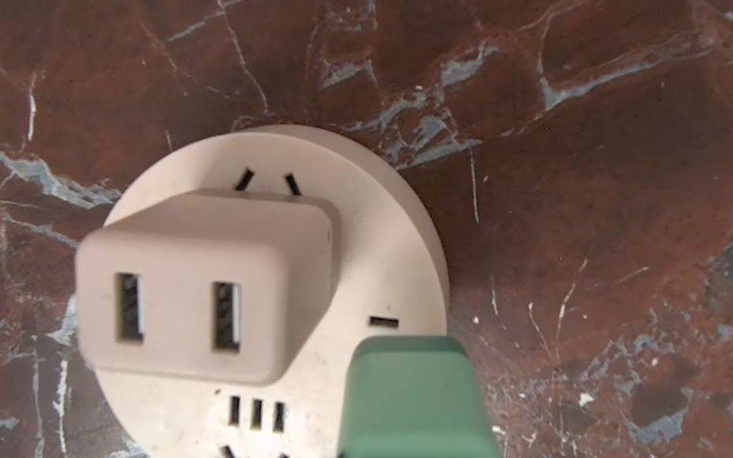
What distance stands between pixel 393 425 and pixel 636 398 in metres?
0.12

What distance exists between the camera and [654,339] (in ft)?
0.54

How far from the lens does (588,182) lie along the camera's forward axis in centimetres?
15.7

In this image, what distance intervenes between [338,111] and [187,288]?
8.1 cm

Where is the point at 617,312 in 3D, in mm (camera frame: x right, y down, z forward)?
(79, 24, 164)

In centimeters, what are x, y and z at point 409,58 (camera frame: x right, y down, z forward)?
(1.3, -4.8, 15.7)

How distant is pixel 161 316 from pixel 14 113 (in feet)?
0.40

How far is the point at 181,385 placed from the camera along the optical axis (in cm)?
15.7

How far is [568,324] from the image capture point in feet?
0.55

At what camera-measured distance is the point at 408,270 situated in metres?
0.14

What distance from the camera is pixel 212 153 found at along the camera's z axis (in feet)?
0.47

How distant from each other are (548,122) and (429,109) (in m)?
0.04

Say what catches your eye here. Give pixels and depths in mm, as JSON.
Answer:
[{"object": "round pink socket", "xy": [391, 232], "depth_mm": 139}]

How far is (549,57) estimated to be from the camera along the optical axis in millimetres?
151

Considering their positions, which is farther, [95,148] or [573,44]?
[95,148]

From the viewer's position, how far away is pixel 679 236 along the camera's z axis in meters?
0.16

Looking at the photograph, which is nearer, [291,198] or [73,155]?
[291,198]
